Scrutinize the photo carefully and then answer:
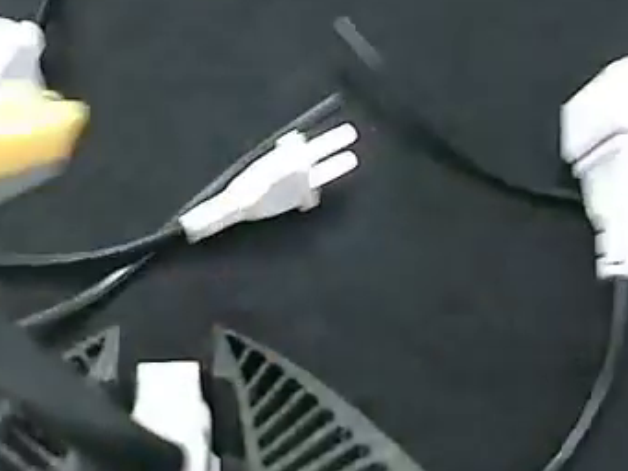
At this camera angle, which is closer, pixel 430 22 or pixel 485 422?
pixel 485 422

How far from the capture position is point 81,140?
247mm

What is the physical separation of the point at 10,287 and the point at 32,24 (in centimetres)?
8.2

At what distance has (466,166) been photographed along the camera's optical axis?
0.851 feet

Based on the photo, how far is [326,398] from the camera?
11.1cm

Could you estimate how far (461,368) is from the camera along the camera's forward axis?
22.6cm

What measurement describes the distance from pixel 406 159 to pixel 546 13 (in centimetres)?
8.1

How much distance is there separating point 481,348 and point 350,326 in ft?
0.115

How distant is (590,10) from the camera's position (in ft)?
0.979

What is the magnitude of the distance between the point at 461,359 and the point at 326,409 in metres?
0.125

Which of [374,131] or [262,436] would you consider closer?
[262,436]

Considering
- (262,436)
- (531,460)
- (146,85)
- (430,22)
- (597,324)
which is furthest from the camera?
(430,22)

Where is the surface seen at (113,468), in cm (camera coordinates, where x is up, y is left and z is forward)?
(-2.7, 2.4, 9.7)

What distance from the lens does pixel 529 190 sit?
0.837 ft

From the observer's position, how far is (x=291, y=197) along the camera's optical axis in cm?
23.8

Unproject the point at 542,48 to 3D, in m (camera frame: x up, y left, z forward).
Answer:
(0.062, -0.075, 0.287)

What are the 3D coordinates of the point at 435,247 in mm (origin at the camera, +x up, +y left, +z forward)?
(-3, -34, 244)

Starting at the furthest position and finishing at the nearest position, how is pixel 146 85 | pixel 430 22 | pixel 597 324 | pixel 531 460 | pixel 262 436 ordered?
pixel 430 22 → pixel 146 85 → pixel 597 324 → pixel 531 460 → pixel 262 436

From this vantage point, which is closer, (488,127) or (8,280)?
(8,280)

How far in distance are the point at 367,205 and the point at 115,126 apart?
0.264ft

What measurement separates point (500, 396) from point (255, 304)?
0.223ft

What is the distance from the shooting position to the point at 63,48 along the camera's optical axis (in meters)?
0.265

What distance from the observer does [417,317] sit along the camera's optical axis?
0.232 m
